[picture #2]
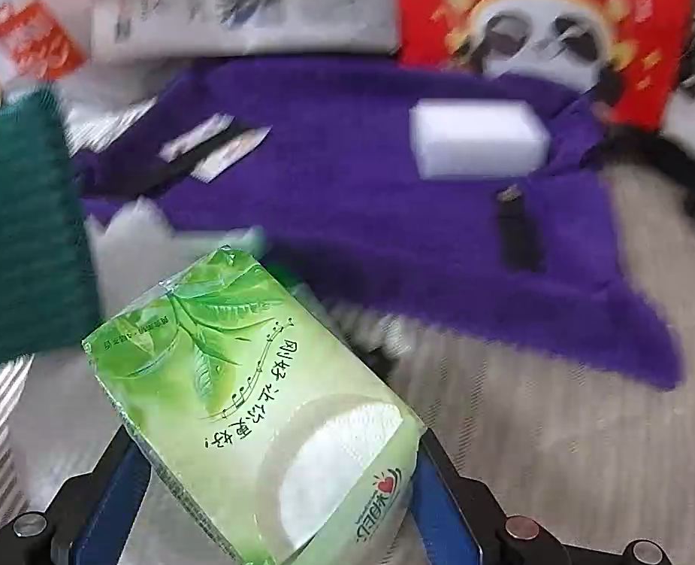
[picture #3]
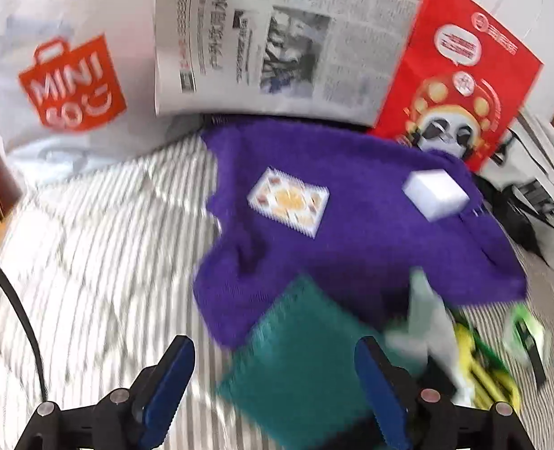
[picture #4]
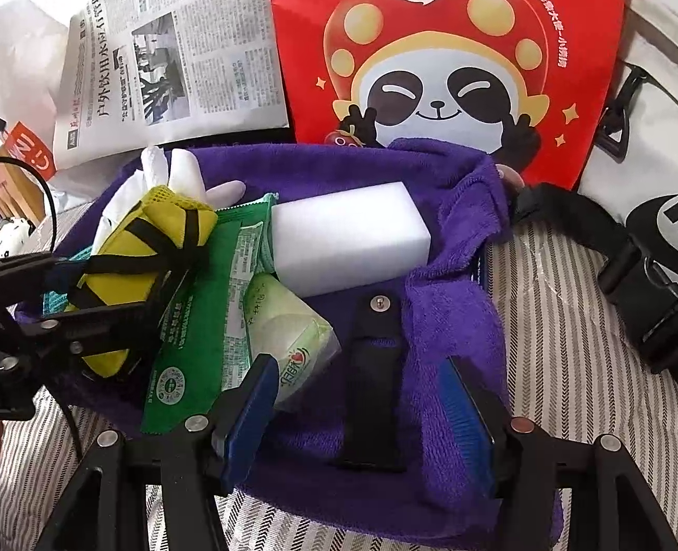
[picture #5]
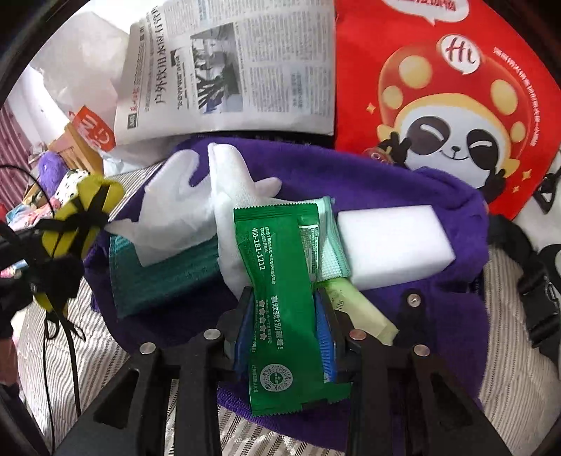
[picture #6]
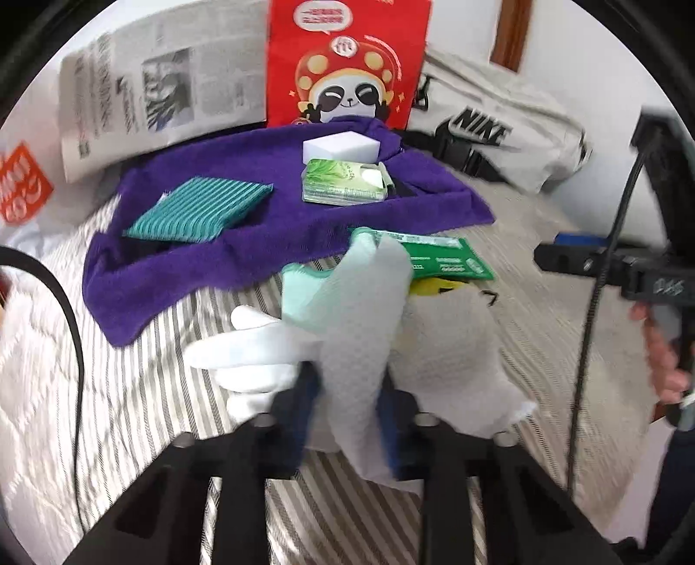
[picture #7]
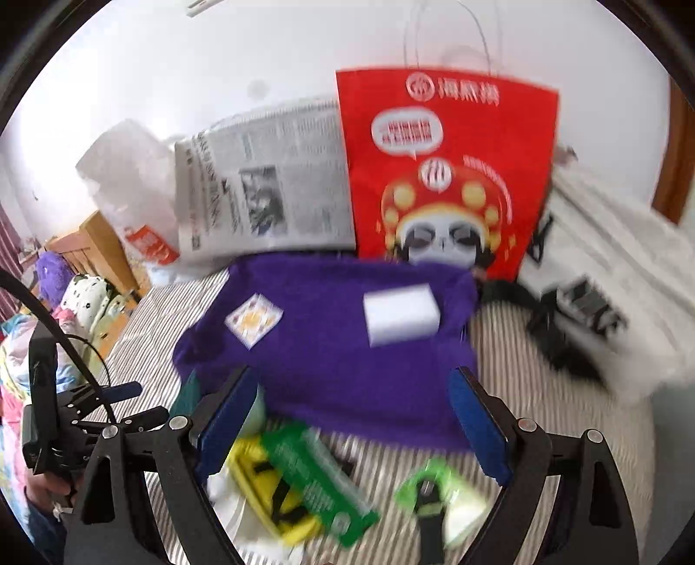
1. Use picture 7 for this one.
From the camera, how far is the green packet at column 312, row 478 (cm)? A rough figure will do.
18 cm
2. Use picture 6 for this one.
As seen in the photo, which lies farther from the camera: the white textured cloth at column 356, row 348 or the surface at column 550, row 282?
The surface at column 550, row 282
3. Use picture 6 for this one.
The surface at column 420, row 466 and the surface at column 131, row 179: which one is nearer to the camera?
The surface at column 420, row 466
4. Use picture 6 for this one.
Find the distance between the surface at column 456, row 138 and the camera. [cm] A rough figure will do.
34 cm
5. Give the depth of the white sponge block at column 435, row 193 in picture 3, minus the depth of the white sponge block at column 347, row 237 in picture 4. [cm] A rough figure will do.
12 cm
